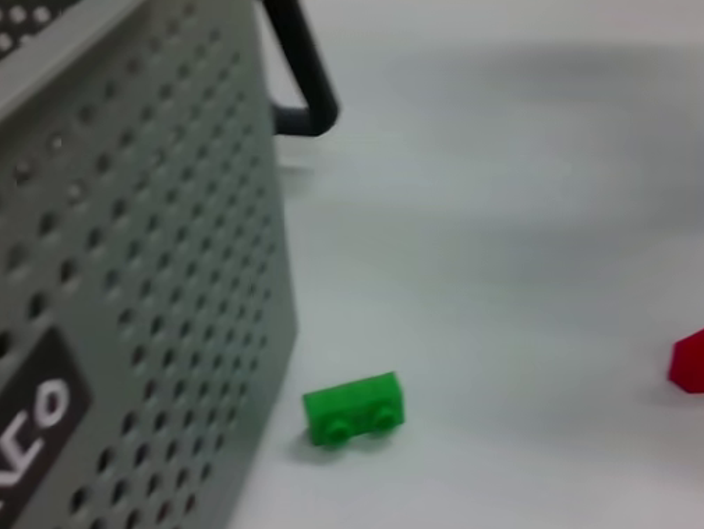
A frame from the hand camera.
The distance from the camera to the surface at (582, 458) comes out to 26.1 cm.
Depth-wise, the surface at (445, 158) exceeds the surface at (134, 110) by 23.9 cm.
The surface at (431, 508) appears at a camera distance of 25.1 cm.
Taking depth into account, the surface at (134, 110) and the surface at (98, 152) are 1.6 cm apart.
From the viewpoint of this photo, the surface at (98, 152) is 15.9 cm away.
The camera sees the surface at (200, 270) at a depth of 20.7 cm.
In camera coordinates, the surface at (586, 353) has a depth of 29.7 cm.
